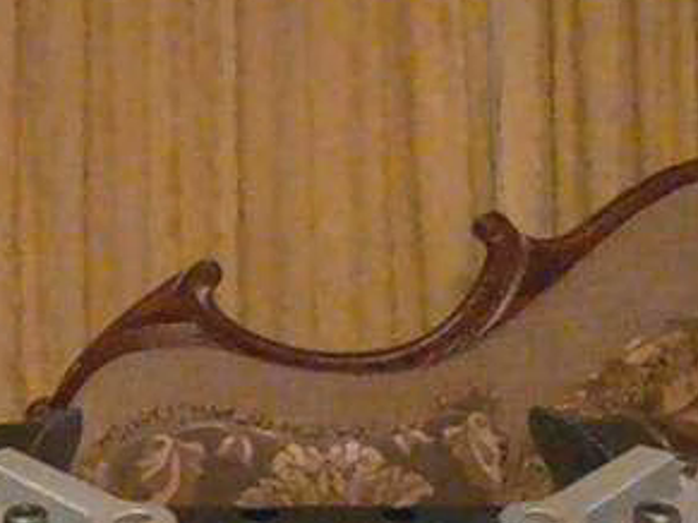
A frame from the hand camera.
point (509, 77) depth value (feet) = 7.7
point (392, 56) camera distance (feet) = 7.6
point (617, 401) range from camera (feet) = 5.2
